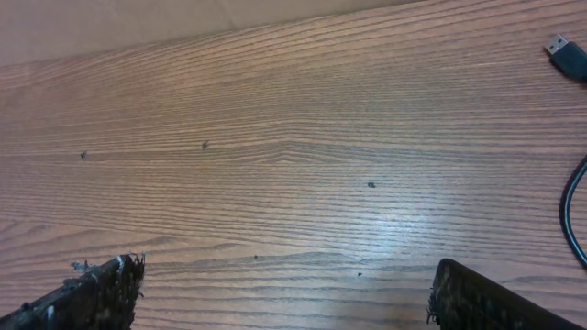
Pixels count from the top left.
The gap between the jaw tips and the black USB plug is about 29.3 cm.
